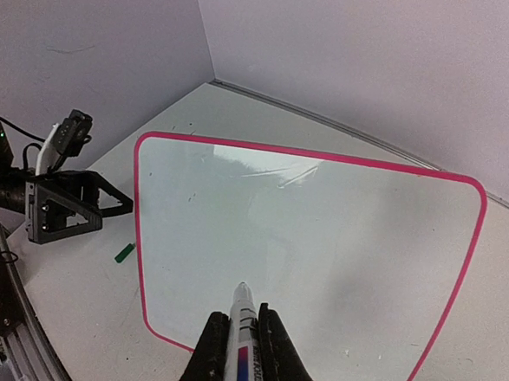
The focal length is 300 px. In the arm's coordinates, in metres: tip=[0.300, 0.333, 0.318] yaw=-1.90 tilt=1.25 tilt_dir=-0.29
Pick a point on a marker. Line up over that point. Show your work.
Marker: at (243, 367)
Where the gripper would land: (248, 323)
Error right in the picture ≈ 0.001 m
Error up in the picture ≈ -0.020 m
Picture right, in the arm's axes = (cos(yaw), sin(yaw)) = (cos(-1.90), sin(-1.90)) = (-0.323, -0.946)
Picture up, in the arm's axes = (-sin(yaw), cos(yaw)) = (0.946, -0.323)
Move = error right × picture right + error up × picture up = 0.001 × (-0.323, -0.946) + (-0.020) × (0.946, -0.323) = (-0.019, 0.006) m
New position = tip + move = (0.300, 0.333) + (-0.019, 0.006) = (0.281, 0.339) m
Distance to move = √((-0.019)² + 0.006²) = 0.01992 m
Lined up before moving (within 0.02 m)? 0.01992 < 0.02, so yes
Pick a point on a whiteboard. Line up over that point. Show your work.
Whiteboard: at (355, 246)
Where the gripper would land: (248, 323)
Error right in the picture ≈ 0.080 m
Error up in the picture ≈ 0.096 m
Picture right, in the arm's axes = (cos(yaw), sin(yaw)) = (cos(-1.90), sin(-1.90)) = (-0.323, -0.946)
Picture up, in the arm's axes = (-sin(yaw), cos(yaw)) = (0.946, -0.323)
Move = error right × picture right + error up × picture up = 0.080 × (-0.323, -0.946) + 0.096 × (0.946, -0.323) = (0.065, -0.107) m
New position = tip + move = (0.300, 0.333) + (0.065, -0.107) = (0.365, 0.226) m
Distance to move = √(0.065² + (-0.107)²) = 0.125 m
Lined up before moving (within 0.02 m)? 0.125 ≥ 0.02, so no
